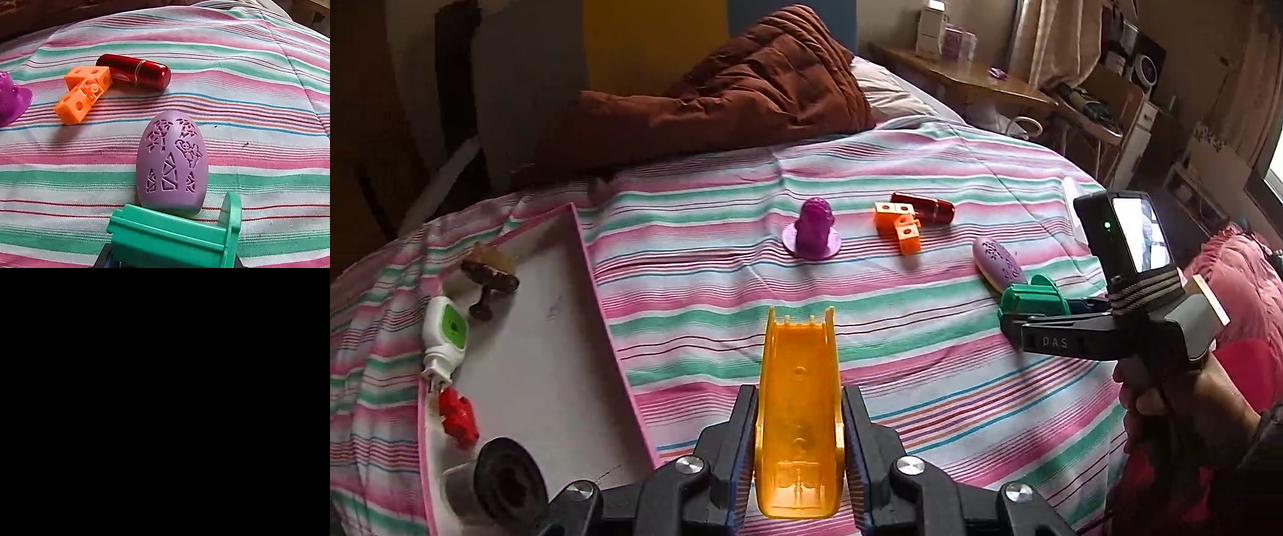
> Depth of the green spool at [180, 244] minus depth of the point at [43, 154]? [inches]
-2.8 inches.
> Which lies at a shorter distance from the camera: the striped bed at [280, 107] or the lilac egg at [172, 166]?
The lilac egg.
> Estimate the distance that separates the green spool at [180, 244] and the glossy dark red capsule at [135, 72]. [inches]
5.9 inches.
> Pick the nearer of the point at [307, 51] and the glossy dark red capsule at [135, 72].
The glossy dark red capsule at [135, 72].
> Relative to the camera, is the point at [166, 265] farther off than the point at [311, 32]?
No.
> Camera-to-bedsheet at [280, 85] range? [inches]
8.7 inches.
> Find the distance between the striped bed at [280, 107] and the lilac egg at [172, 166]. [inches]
5.4 inches.
